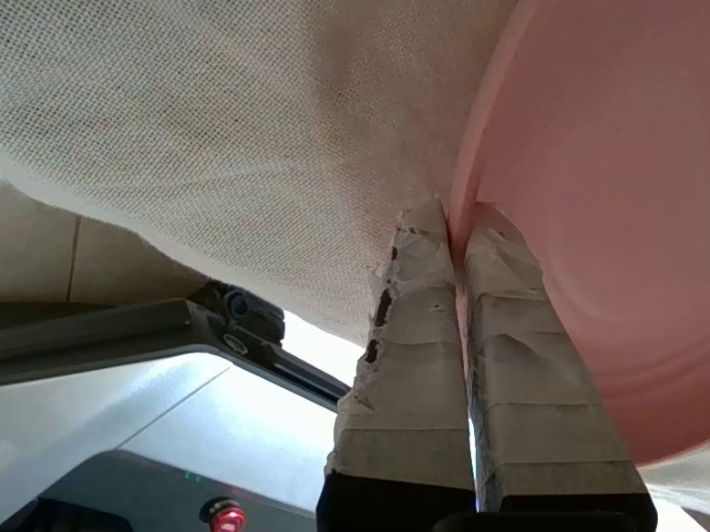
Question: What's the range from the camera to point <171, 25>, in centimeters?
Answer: 11.0 cm

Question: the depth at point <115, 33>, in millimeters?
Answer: 109 mm

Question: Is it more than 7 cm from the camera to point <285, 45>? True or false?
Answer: true

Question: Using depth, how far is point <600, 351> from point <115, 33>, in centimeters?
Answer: 16.6 cm

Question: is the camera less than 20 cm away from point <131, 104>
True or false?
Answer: true

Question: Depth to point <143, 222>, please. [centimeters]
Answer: 13.9 cm

